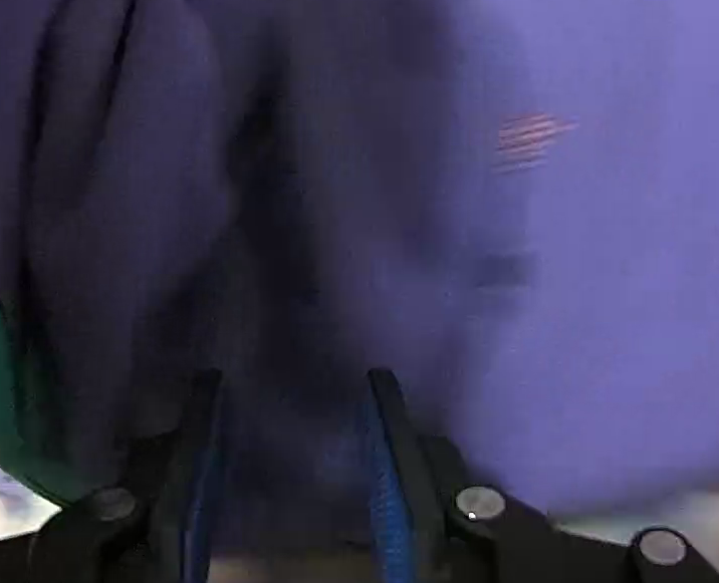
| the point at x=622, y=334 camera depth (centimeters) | 14.2 |
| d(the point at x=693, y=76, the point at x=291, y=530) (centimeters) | 17.2 |
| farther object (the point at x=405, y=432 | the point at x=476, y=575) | point at x=405, y=432 |
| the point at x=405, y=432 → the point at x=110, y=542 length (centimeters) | 5.1 |
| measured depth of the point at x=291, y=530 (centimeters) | 15.4 |
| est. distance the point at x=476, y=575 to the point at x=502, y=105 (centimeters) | 14.5 |
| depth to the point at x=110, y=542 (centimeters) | 7.2 |
